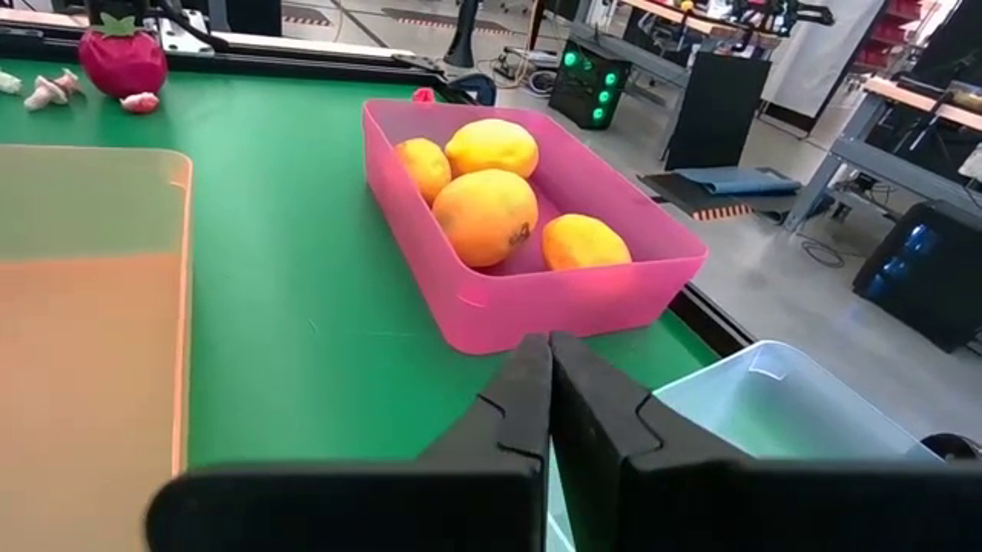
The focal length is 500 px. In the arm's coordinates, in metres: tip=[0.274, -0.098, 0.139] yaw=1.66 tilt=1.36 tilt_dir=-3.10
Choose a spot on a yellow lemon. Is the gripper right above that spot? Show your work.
Yellow lemon: at (493, 144)
Where the gripper would land: below the image
Gap right in the image: about 0.007 m
Gap up in the image: about 0.358 m
Image right, in the arm's axes = (cos(yaw), sin(yaw)) = (cos(1.66), sin(1.66)) = (-0.089, 0.996)
Image up, in the arm's axes = (-sin(yaw), cos(yaw)) = (-0.996, -0.089)
Move = gap right * image right + gap up * image up = 0.007 * (-0.089, 0.996) + 0.358 * (-0.996, -0.089) = (-0.357, -0.025) m
Goal = tip + move = (0.274, -0.098) + (-0.357, -0.025) = (-0.083, -0.123) m
Length of the move = sqrt((-0.357)^2 + (-0.025)^2) = 0.358 m
Lined up (within 0.02 m)? 0.358 >= 0.02, so no
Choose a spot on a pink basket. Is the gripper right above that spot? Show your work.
Pink basket: at (516, 299)
Where the gripper would land: below the image
Gap right in the image: about 0.023 m
Gap up in the image: about 0.146 m
Image right, in the arm's axes = (cos(yaw), sin(yaw)) = (cos(1.66), sin(1.66)) = (-0.089, 0.996)
Image up, in the arm's axes = (-sin(yaw), cos(yaw)) = (-0.996, -0.089)
Move = gap right * image right + gap up * image up = 0.023 * (-0.089, 0.996) + 0.146 * (-0.996, -0.089) = (-0.147, 0.010) m
Goal = tip + move = (0.274, -0.098) + (-0.147, 0.010) = (0.127, -0.088) m
Length of the move = sqrt((-0.147)^2 + 0.010^2) = 0.147 m
Lined up (within 0.02 m)? 0.147 >= 0.02, so no
